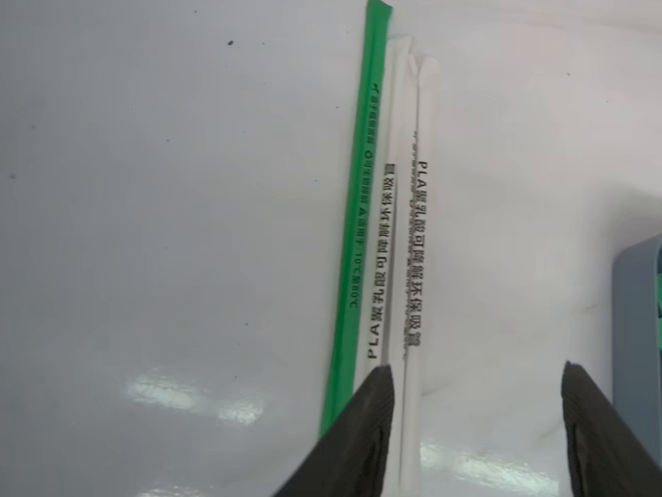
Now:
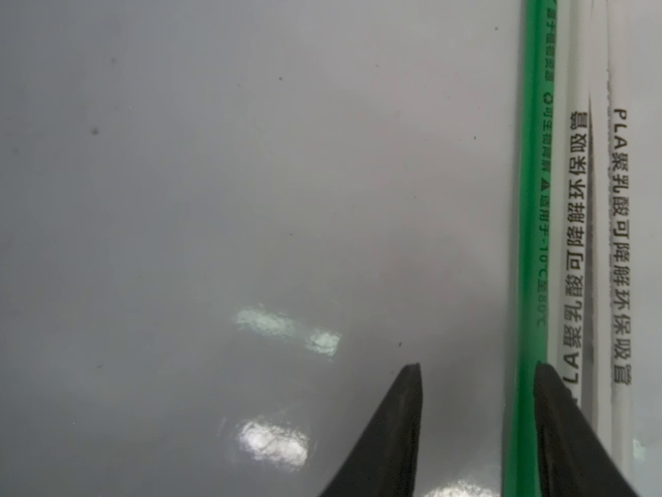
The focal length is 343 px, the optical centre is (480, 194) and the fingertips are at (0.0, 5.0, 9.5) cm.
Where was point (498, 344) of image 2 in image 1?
[323, 322]
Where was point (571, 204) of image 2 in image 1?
[380, 225]
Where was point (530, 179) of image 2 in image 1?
[352, 209]
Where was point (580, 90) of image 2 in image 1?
[390, 149]
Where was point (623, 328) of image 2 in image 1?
[415, 307]
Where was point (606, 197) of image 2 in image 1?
[407, 220]
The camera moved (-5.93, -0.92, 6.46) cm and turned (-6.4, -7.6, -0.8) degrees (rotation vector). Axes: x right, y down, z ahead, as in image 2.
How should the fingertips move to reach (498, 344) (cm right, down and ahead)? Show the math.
In image 1: (323, 322)
Lens distortion: small
Corrected for the turn = (323, 322) rotated by (6.4, 7.6, 0.8) degrees = (378, 273)
Parallax in x = 378 - 498 = -120 px
Pixels from centre = 378 - 480 = -102 px
Depth = (focal length * move right - pixels from centre * move ahead) / parallax = (343 * (-5.93) - (-102) * 6.46) / (-120) = (-2033.99 - (-658.92)) / (-120) = -1375.07 / (-120) = 11.5 cm
Right of the camera: about 0.6 cm
Down from the camera: about 4.7 cm
From the fingertips = (right, down, depth) - fingertips = (0.6, 4.7, 11.5) - (0.0, 5.0, 9.5) = (0.6, -0.3, 2.0) cm
Between the fingers? no
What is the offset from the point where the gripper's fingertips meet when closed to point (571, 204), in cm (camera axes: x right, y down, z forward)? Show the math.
In image 1: (380, 225)
Lens distortion: small
Corrected for the turn = (380, 225) rotated by (6.4, 7.6, 0.8) degrees = (428, 185)
Parallax in x = 428 - 571 = -143 px
Pixels from centre = 428 - 480 = -52 px
Depth = (focal length * move right - pixels from centre * move ahead) / parallax = (343 * (-5.93) - (-52) * 6.46) / (-143) = (-2033.99 - (-335.92)) / (-143) = -1698.07 / (-143) = 11.9 cm
Right of the camera = (x - centre x) * depth / focal length = (571 - 480) * 11.9 / 343 = 3.2 cm
Down from the camera = (y - centre y) * depth / focal length = (204 - 194) * 11.9 / 343 = 0.3 cm
From the fingertips = (right, down, depth) - fingertips = (3.2, 0.3, 11.9) - (0.0, 5.0, 9.5) = (3.2, -4.7, 2.4) cm
Between the fingers? no
